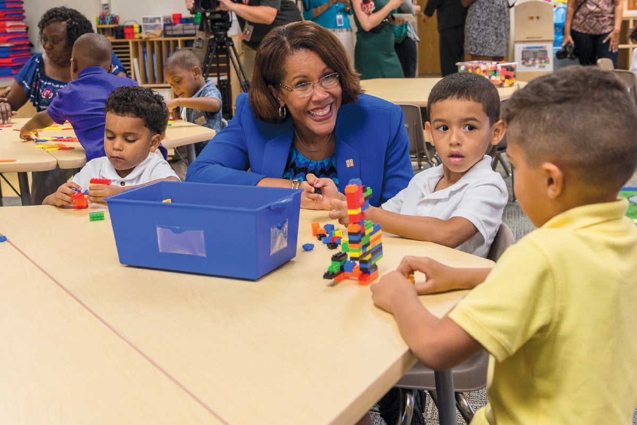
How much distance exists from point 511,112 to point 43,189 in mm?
2586

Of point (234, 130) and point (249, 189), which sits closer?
point (249, 189)

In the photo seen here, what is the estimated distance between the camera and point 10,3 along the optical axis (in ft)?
22.4

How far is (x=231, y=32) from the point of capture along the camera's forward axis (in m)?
7.13

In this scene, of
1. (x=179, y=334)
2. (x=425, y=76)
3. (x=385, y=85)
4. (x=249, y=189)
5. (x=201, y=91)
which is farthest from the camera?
(x=425, y=76)

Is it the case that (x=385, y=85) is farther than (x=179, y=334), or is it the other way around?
(x=385, y=85)

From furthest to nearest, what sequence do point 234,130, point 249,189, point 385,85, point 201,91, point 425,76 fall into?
point 425,76
point 385,85
point 201,91
point 234,130
point 249,189

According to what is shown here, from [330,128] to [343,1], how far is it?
3.04 meters

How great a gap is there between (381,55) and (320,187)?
3321mm

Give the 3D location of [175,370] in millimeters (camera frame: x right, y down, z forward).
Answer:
(-187, 208, 845)

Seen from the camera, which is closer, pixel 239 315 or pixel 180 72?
pixel 239 315

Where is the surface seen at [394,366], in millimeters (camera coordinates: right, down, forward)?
(101, 204, 855)

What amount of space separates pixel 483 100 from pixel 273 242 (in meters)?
0.70

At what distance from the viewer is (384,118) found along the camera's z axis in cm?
188

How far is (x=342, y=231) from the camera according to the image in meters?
1.42

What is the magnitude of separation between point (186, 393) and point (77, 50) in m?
2.40

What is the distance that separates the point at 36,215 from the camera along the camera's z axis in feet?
5.44

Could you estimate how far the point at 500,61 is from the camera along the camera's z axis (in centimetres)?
502

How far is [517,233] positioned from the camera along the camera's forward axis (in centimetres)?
366

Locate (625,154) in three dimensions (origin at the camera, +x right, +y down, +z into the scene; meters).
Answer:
(0.40, -0.07, 0.83)

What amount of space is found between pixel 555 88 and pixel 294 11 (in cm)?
357

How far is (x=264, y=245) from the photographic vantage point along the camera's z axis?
114cm

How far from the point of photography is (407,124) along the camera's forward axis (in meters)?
3.55
